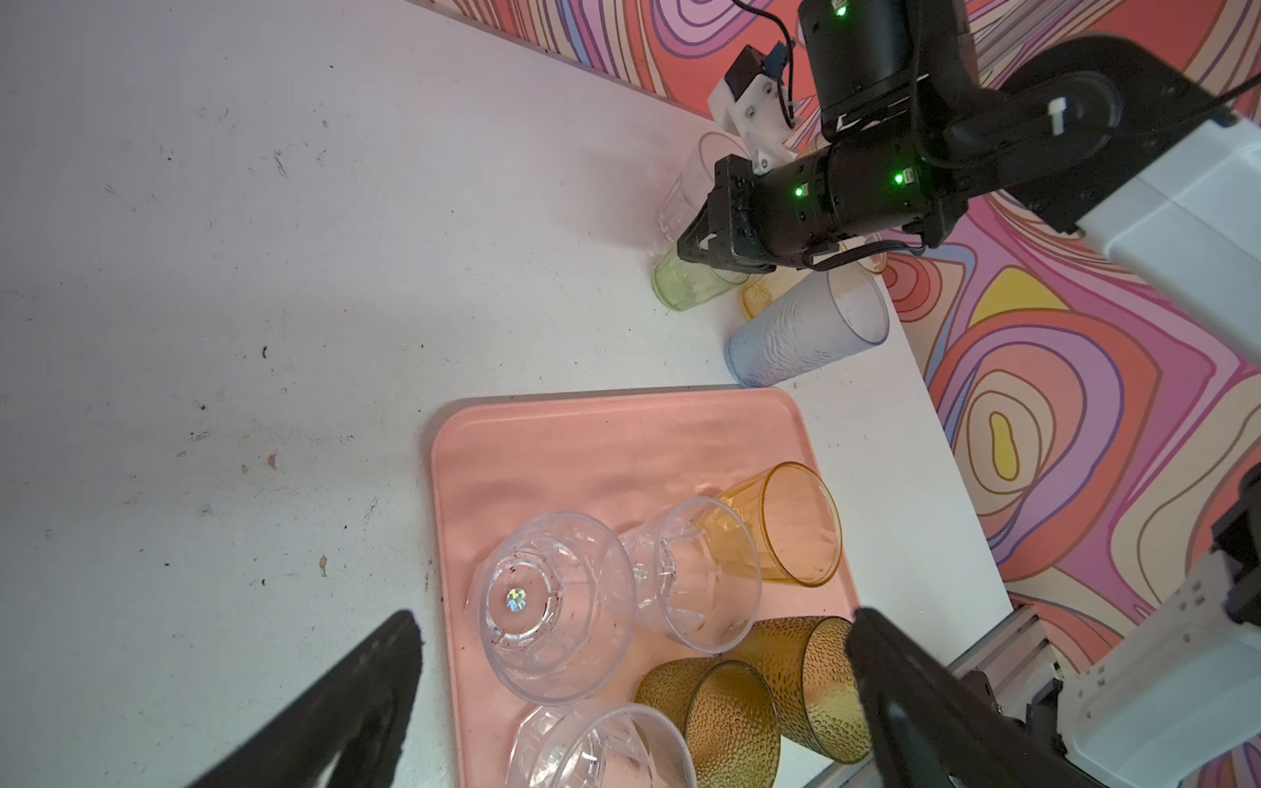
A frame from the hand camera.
Question: Do you know how wide the ribbed blue-grey plastic tumbler located at (829, 318) is in inches? Just the number.
Answer: 2.8

Question: Distance of the tray located at (611, 458) from the lens in inches? Just the number.
Answer: 14.3

Question: Depth estimate for the ribbed blue-grey plastic tumbler located at (829, 318), please. Give it in inches. Just the number.
Answer: 14.5

